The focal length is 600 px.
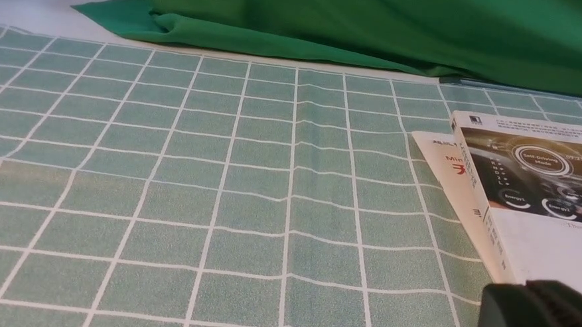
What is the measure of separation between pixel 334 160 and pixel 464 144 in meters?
0.093

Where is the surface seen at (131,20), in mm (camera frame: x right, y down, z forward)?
(-155, -140, 591)

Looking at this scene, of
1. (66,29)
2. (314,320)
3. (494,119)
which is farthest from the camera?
(66,29)

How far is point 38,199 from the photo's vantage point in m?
0.355

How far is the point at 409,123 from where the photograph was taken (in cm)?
50.9

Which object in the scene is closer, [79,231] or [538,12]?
[79,231]

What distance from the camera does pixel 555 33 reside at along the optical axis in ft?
1.900

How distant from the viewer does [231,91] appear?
0.509 metres

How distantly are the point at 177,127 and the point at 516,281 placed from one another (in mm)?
259

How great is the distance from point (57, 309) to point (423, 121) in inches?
13.28

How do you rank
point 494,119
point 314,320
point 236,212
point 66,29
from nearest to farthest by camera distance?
point 314,320, point 236,212, point 494,119, point 66,29

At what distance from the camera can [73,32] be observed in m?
0.564

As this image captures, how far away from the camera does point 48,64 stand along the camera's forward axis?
0.502 meters

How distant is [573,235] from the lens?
34.8cm

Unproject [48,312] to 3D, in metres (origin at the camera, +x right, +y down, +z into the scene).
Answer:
(-0.115, 0.071, 0.286)

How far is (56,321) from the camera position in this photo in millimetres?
282

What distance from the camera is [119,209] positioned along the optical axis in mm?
358

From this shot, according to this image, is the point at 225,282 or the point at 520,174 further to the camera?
the point at 520,174

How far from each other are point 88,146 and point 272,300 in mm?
180

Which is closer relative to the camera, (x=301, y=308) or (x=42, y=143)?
(x=301, y=308)

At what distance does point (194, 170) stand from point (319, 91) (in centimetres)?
17.7

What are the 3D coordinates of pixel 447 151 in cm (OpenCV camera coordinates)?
(11.9, -0.9, 45.5)

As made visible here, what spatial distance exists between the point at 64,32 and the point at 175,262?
328 millimetres
